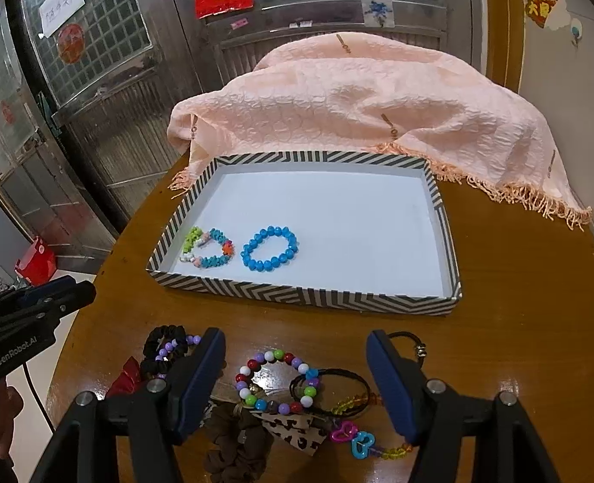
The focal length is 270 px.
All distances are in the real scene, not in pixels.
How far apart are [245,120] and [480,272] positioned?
43.3cm

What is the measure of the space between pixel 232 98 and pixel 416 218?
1.183 ft

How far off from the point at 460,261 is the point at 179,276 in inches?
12.07

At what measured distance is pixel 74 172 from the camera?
3.024 feet

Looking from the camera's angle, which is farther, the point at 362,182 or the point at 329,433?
the point at 362,182

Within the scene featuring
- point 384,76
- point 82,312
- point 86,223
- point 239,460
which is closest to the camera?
point 239,460

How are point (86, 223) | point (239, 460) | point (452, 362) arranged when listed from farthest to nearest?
point (86, 223)
point (452, 362)
point (239, 460)

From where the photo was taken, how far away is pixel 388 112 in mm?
389

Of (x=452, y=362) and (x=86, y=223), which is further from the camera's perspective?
(x=86, y=223)

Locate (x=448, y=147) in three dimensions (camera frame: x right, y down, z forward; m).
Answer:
(0.247, -0.159, 0.362)

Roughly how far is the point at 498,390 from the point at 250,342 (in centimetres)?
24.3

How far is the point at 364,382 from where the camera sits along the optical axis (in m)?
0.192

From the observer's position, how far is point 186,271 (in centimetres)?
29.9

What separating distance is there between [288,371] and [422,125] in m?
0.409

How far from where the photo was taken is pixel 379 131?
0.411 m

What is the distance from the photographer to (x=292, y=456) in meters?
0.159

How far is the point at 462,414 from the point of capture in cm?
5.3

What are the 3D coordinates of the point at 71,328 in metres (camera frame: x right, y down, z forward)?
(-0.338, 0.121, 0.271)

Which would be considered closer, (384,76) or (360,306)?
(360,306)

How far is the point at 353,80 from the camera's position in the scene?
0.399m

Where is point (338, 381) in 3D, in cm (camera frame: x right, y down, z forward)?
(3.6, 11.7, 19.8)

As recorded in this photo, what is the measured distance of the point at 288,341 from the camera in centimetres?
22.9

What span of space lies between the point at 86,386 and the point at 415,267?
416mm
